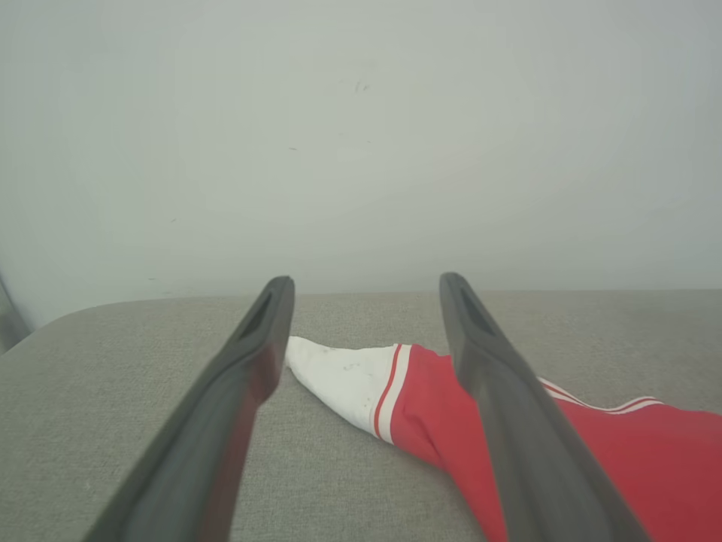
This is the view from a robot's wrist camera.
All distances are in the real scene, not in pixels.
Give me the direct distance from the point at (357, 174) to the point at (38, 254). Best guess: 57.2cm.
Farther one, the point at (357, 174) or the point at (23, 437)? It's the point at (357, 174).
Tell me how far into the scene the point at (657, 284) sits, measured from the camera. It's 68.3cm away.
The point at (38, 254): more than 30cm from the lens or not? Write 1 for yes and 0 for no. 1
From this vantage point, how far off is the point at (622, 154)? That's 57.3cm.
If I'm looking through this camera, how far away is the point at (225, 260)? The point at (225, 260) sits about 65.2cm away.
